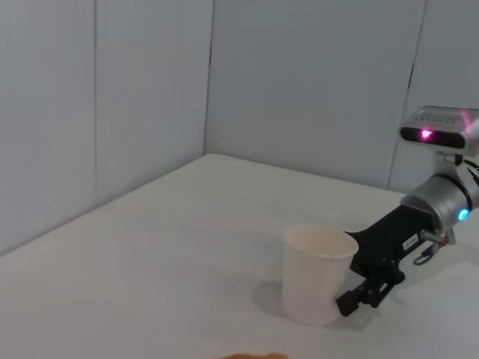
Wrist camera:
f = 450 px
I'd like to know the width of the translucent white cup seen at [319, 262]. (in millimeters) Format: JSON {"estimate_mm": 56}
